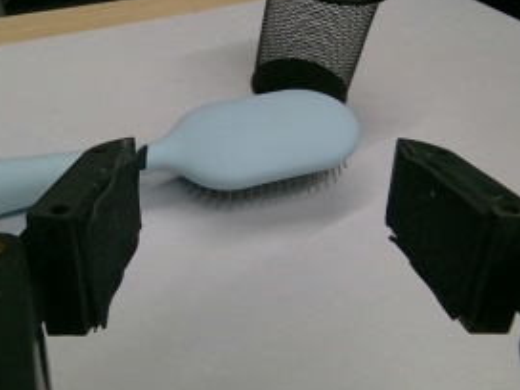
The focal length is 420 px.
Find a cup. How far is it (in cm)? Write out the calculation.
Location: (299, 41)
Edge pixels: (264, 19), (368, 34)
Apparent size = √((368 - 264)² + (34 - 19)²) = 105 px
Real size ≈ 7.6 cm
Distance = focal length · real size / apparent size = 420 · 7.6 / 105 = 30.4 cm
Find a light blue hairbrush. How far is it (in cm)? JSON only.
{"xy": [270, 140], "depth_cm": 24.3}
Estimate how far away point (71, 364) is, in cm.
18.1
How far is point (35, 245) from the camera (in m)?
0.07
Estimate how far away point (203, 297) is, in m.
0.21
